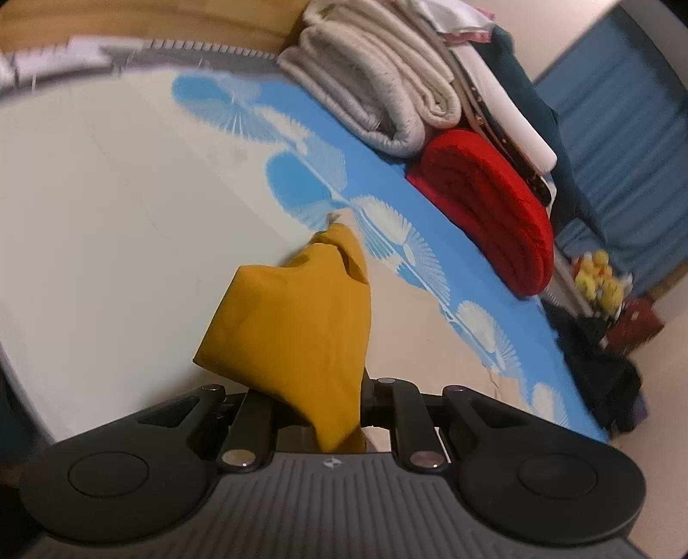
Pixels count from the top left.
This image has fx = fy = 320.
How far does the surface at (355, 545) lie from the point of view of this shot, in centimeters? 3.8 centimeters.
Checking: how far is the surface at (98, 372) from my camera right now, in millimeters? The depth is 198 millimeters.
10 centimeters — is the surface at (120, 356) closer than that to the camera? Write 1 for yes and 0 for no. 0
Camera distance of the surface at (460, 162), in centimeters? Somewhere near 80.7 centimeters.
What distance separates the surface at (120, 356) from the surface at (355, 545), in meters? roughly 0.255 meters
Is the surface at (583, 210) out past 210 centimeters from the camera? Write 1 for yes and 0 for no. 0
